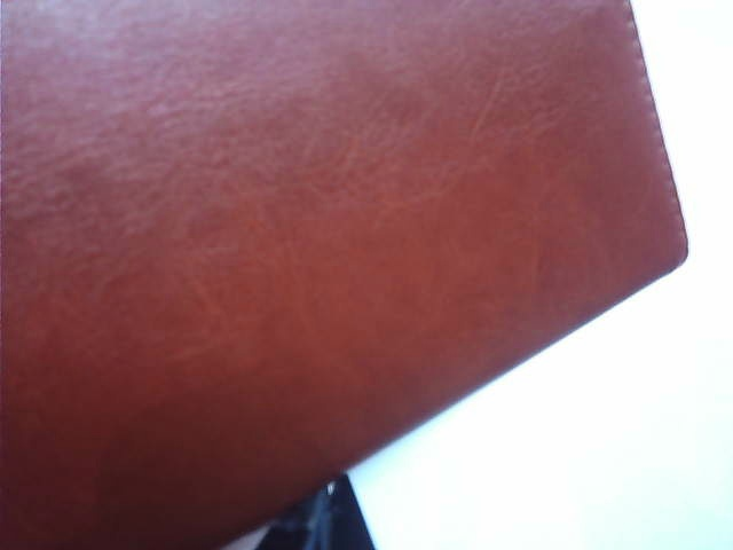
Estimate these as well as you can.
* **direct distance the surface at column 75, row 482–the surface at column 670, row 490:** 20 cm
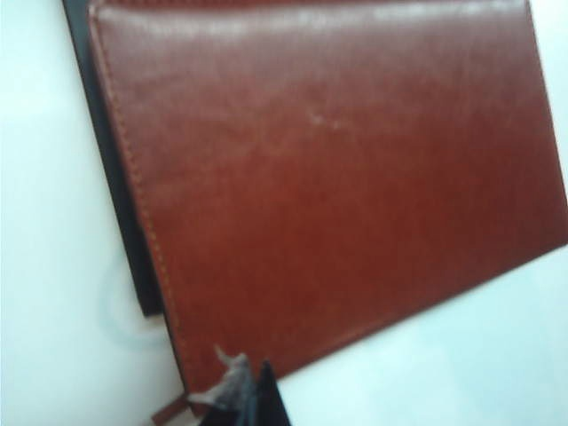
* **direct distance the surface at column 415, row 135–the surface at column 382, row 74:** 3 cm
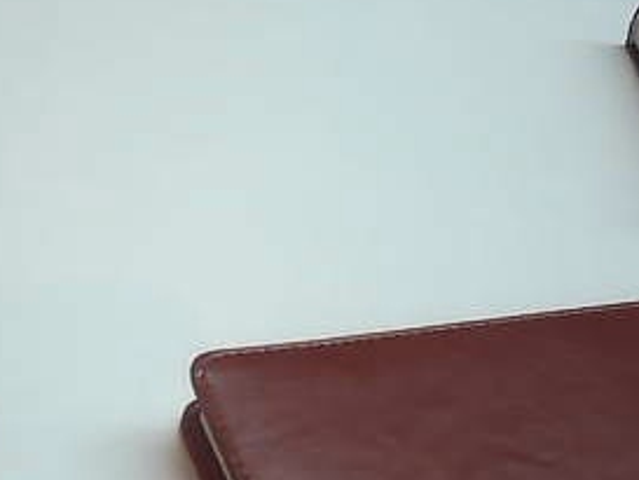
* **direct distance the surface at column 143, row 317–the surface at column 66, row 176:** 8 cm
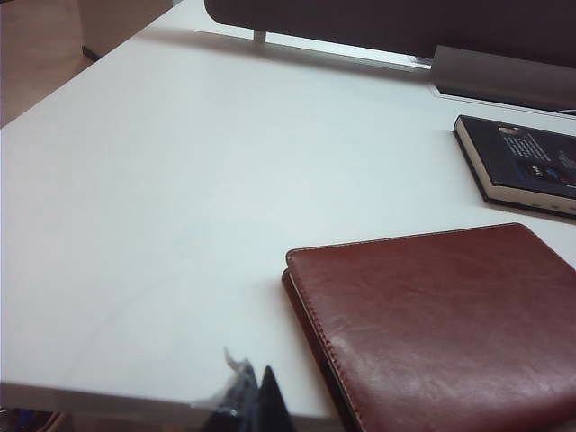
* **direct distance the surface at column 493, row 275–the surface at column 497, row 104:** 48 cm
